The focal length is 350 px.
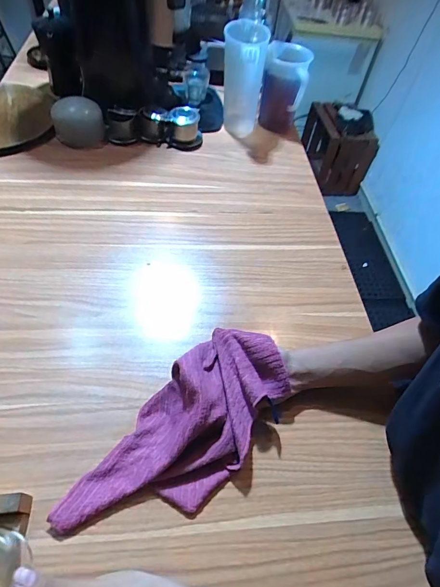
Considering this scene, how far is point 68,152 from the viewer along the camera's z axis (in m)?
0.817

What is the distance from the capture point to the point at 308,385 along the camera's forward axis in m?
0.491

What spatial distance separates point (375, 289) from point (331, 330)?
1633mm

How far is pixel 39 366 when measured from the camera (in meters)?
0.505

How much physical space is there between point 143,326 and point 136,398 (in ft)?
0.382

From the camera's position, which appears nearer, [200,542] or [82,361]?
[200,542]

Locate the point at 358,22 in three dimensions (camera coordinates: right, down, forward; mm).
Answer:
(830, -1616, 2104)

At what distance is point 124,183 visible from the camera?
30.16 inches

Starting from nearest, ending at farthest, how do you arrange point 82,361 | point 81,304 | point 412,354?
point 412,354 < point 82,361 < point 81,304

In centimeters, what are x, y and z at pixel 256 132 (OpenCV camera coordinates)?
(9.8, -42.7, 93.7)

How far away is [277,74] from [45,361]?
805mm

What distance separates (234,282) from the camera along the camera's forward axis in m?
0.630

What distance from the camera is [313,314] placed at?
1.968 feet

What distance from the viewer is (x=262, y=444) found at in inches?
18.29

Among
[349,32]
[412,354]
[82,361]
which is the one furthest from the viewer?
[349,32]

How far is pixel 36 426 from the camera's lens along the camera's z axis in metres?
0.457

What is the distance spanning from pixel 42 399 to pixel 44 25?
0.820 meters

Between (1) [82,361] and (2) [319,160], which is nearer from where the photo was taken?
(1) [82,361]

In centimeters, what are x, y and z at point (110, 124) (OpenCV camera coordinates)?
(-26.0, -40.0, 83.3)

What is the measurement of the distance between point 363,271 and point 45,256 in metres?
1.955

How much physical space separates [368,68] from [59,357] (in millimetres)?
2729

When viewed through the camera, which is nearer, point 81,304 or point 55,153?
point 81,304

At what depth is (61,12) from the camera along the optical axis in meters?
0.896
